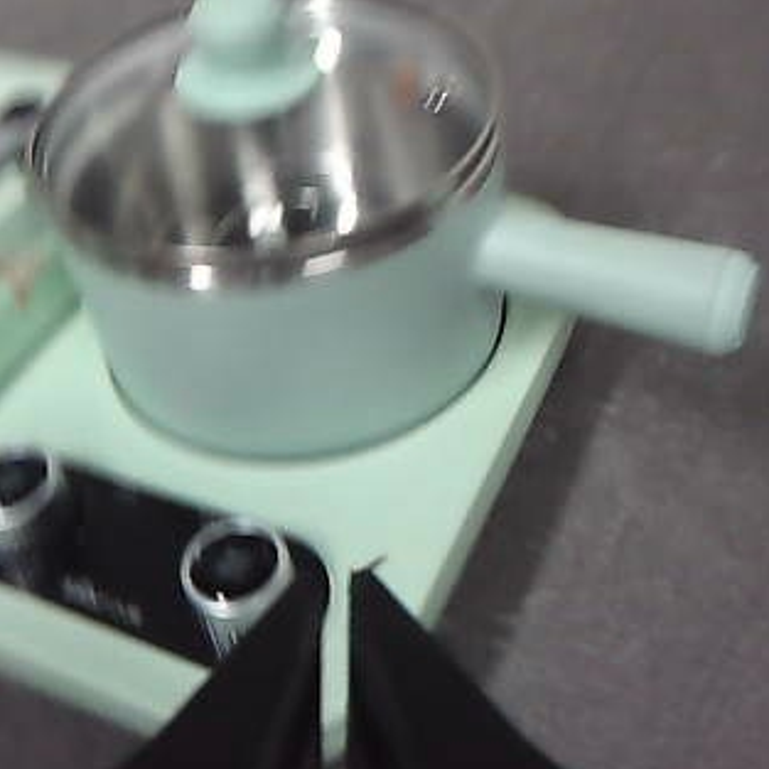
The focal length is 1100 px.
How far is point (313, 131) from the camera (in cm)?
34.3
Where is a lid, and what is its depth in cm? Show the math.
Position in the image: (269, 138)
Opposite edges: (33, 151), (495, 99)
Span in the image = sqrt((495 - 33)^2 + (151 - 99)^2) = 465 px
True span: about 15.3 cm
Distance = focal length * true span / span in the image = 1100 * 15.3 / 465 = 36.2 cm
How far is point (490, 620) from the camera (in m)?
0.387
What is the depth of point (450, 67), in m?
0.370
